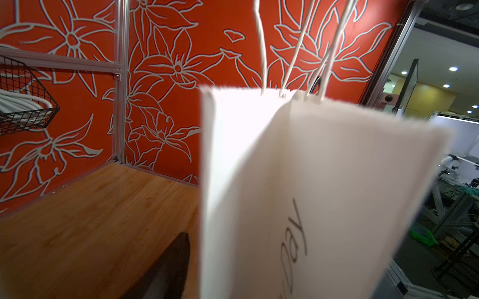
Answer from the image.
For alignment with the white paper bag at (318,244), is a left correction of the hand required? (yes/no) No.
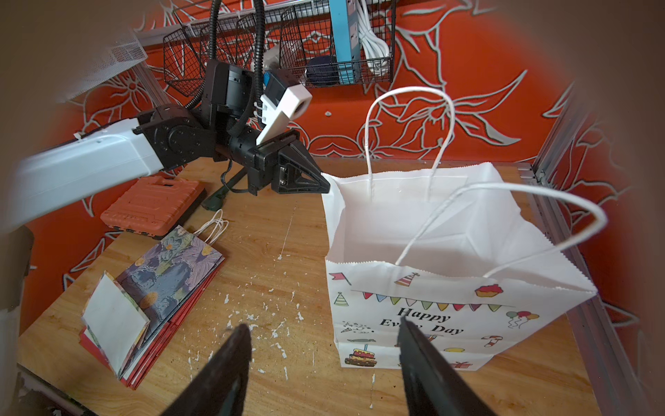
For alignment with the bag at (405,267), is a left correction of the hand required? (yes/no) No.
